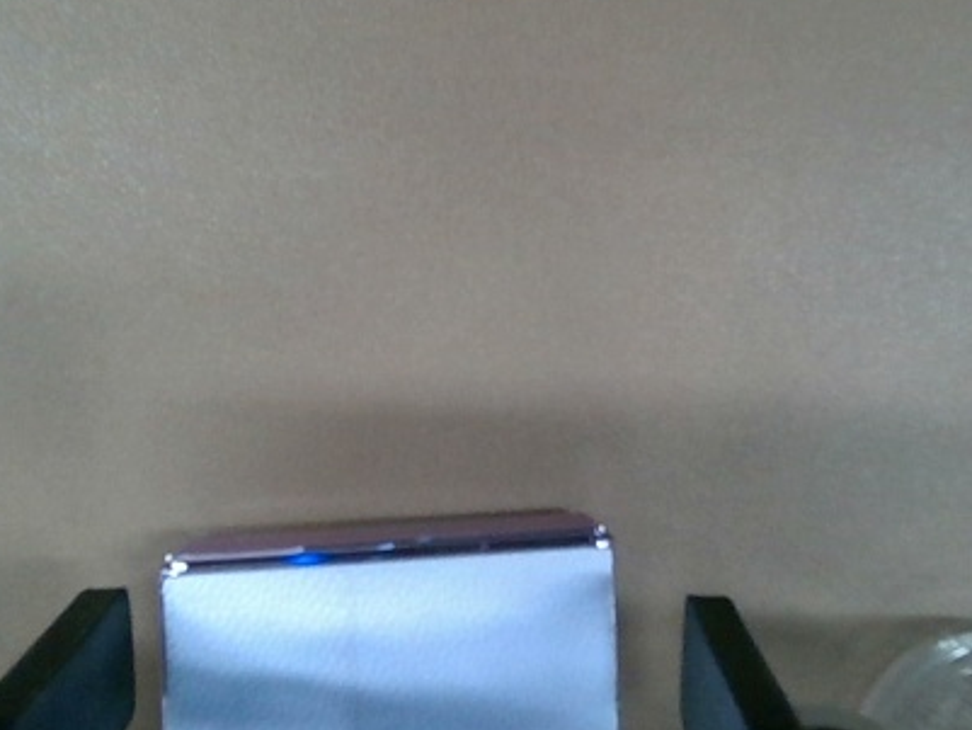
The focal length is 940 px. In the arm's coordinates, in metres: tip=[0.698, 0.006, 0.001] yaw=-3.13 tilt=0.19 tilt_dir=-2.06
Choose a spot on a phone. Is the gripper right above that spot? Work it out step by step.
Phone: pixel (393, 697)
Going straight down, the gripper lands at: (417, 619)
Error right in the picture ≈ -0.004 m
Error up in the picture ≈ -0.009 m
Picture right, in the arm's axes = (cos(yaw), sin(yaw)) = (cos(-3.13), sin(-3.13)) = (-1.000, -0.012)
Picture up, in the arm's axes = (-sin(yaw), cos(yaw)) = (0.012, -1.000)
Move = error right × picture right + error up × picture up = -0.004 × (-1.000, -0.012) + (-0.009) × (0.012, -1.000) = (0.004, 0.009) m
Goal = tip + move = (0.698, 0.006) + (0.004, 0.009) = (0.702, 0.015) m
Distance to move = √(0.004² + 0.009²) = 0.010 m
Lined up (within 0.02 m)? 0.010 < 0.02, so yes
